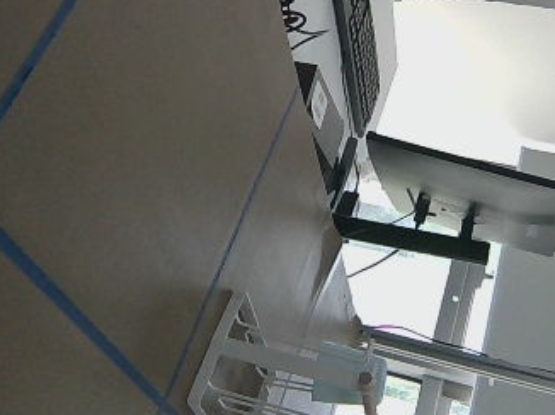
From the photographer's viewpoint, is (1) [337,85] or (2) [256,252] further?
(1) [337,85]

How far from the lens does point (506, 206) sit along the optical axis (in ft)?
4.116

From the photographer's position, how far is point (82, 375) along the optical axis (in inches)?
24.31

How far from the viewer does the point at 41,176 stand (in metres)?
0.513

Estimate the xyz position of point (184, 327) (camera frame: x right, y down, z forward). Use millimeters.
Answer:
(-88, 114, 779)

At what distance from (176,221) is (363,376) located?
0.243 metres

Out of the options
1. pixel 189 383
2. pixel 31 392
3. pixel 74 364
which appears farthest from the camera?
pixel 189 383

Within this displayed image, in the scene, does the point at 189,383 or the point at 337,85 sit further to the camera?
the point at 337,85

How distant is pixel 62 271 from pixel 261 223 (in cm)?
38.6

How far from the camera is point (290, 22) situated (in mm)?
961

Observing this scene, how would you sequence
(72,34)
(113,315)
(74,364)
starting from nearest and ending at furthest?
(72,34) < (74,364) < (113,315)

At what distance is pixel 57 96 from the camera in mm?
509

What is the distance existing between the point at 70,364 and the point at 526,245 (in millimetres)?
1081

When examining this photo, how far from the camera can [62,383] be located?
0.592 metres

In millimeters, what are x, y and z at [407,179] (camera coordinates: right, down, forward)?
(215, -46, 1301)

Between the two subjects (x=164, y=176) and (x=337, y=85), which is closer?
(x=164, y=176)

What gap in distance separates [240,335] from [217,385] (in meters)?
0.062

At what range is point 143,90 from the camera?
0.607 metres

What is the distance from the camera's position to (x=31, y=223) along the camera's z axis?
51.4cm

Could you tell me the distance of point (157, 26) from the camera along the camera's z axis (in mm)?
604

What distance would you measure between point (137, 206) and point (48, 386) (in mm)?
149

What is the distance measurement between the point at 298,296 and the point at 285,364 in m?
0.313

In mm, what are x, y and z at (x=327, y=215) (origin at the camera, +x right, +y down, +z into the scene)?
(75, 11, 1189)
